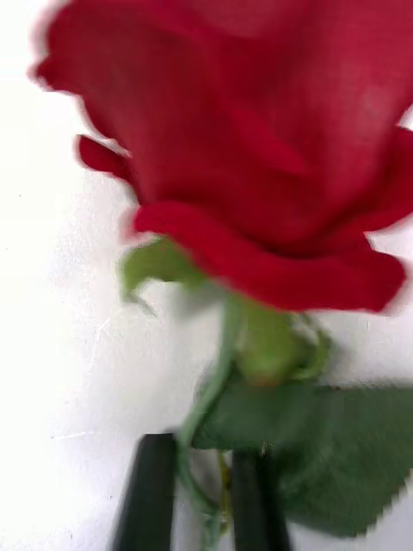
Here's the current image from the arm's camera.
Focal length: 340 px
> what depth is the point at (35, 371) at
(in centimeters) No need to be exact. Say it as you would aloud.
eleven centimetres
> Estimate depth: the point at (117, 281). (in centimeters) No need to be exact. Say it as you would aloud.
eleven centimetres
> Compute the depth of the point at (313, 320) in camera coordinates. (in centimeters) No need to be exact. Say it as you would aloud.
eleven centimetres
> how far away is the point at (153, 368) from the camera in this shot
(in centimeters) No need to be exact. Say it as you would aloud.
eleven centimetres
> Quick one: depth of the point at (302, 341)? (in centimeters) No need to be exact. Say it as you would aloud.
ten centimetres
